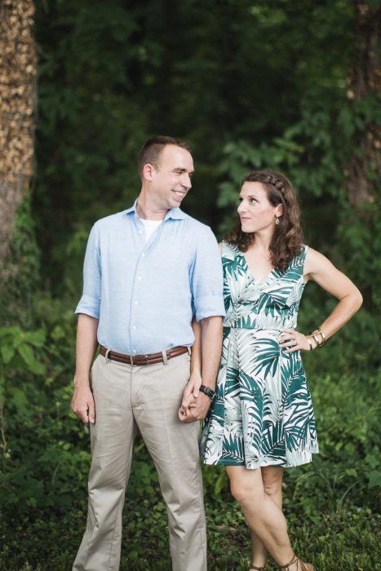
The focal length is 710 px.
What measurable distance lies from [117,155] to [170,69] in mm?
4690

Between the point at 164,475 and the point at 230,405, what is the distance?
1.55 ft

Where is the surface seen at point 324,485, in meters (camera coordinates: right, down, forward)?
(0.93, 1.39, 5.00)

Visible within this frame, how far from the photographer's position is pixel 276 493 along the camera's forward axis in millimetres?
3795

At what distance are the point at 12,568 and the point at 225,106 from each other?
10006 millimetres

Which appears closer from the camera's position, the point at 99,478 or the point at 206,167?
the point at 99,478

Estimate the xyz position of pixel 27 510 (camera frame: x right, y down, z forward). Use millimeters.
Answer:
(-1060, 1457, 4680)

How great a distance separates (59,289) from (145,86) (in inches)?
268

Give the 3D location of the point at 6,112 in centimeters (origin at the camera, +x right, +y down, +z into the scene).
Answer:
(-163, -153, 620)

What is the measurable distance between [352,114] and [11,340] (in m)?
4.18

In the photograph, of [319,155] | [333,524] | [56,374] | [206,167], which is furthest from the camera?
[206,167]

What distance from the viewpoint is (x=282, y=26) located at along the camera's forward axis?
11.1 m

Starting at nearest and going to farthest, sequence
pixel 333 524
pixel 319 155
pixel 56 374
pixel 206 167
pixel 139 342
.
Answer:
pixel 139 342 < pixel 333 524 < pixel 56 374 < pixel 319 155 < pixel 206 167

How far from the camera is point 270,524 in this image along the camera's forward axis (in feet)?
11.7

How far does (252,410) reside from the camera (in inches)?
140

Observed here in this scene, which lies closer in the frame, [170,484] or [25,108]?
[170,484]

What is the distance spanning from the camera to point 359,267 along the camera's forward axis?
24.0ft

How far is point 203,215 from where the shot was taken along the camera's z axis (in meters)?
13.5

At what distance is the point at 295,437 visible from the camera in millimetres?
3659

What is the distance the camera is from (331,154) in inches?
297

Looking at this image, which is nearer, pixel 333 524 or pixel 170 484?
pixel 170 484

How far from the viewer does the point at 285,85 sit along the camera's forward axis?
1324cm

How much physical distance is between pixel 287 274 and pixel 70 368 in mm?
3286
